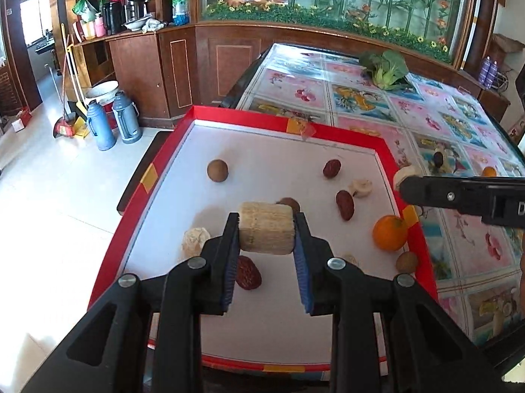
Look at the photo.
[request] If this photo were mirrored top-to-bottom, would the round brown fruit at (x=218, y=168) appear on the left or right of the orange at (x=389, y=234)?
[reply] Left
[request] If the orange at (x=389, y=234) were nudged slightly to the right from the camera's view, would the orange at (x=389, y=234) and the beige cylindrical chunk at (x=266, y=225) end up further apart or closer together?
[reply] Further apart
[request] Would the camera flash's light be weaker by the time it reached the beige cylindrical chunk than at the orange at (x=389, y=234)?
[reply] No
